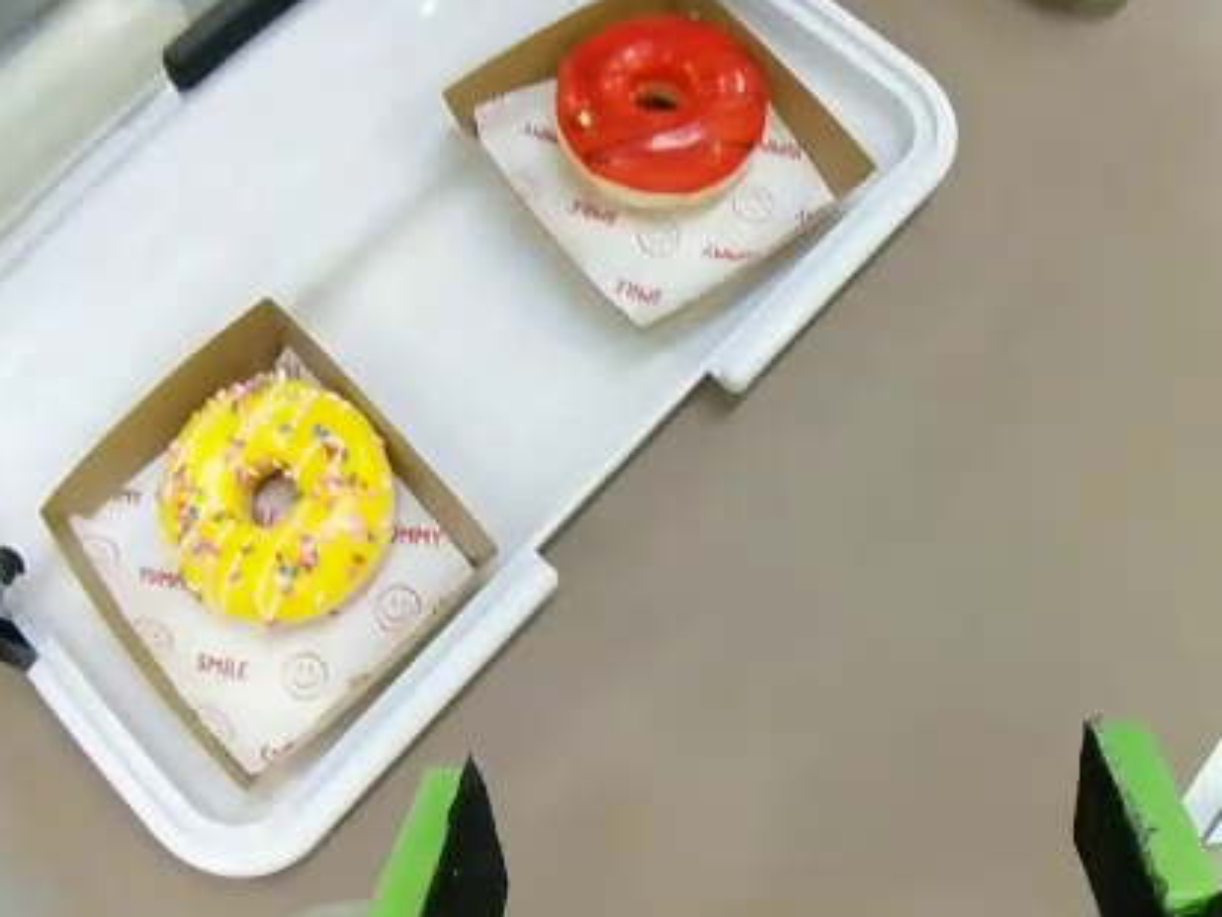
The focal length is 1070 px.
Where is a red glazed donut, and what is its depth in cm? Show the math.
Pixel: (659, 96)
Edge pixels: (559, 111), (766, 111)
Size in the image = 766 − 559 = 207 px
Physical size ≈ 8.9 cm
Distance from the camera = focal length × physical size ÷ size in the image = 1070 × 8.9 ÷ 207 = 46.0 cm
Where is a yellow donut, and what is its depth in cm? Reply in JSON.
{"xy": [289, 571], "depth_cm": 36.1}
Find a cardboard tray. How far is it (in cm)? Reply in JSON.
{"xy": [262, 333], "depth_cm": 39.8}
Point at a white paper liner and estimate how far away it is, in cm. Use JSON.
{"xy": [262, 689], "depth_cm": 37.6}
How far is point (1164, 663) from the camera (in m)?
0.431
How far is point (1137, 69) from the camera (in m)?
0.527
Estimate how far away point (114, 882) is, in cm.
34.7
